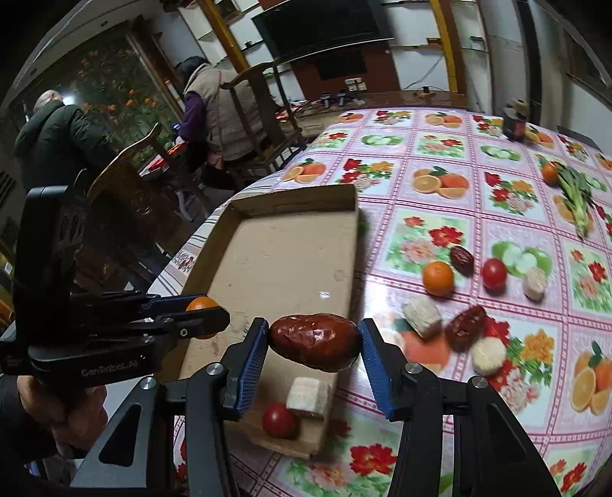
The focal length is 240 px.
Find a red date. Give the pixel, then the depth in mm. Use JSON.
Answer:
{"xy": [314, 341], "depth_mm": 105}

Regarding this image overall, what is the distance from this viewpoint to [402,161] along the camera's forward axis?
0.35 m

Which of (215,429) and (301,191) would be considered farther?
(301,191)

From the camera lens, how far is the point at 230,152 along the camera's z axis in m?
1.20

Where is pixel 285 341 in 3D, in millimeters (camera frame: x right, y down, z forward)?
(-13, 39, 111)

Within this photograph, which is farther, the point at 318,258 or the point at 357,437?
the point at 318,258

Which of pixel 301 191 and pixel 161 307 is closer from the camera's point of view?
pixel 161 307

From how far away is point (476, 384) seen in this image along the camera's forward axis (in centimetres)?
6.3

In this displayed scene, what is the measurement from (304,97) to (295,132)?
4.570 feet

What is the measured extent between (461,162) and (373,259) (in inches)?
9.72

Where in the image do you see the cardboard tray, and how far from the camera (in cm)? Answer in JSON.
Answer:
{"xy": [291, 245], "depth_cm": 31.2}

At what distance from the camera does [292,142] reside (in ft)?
4.40

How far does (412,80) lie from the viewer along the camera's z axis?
1592 millimetres

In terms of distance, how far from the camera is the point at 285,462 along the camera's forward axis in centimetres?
16.2

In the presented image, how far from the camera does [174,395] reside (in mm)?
63

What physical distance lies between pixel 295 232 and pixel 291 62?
103.93 inches

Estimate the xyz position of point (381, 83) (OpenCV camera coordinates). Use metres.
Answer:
(0.691, -1.773, 1.761)

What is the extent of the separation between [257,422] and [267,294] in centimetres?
14.8

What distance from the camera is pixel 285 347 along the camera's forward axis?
111 millimetres
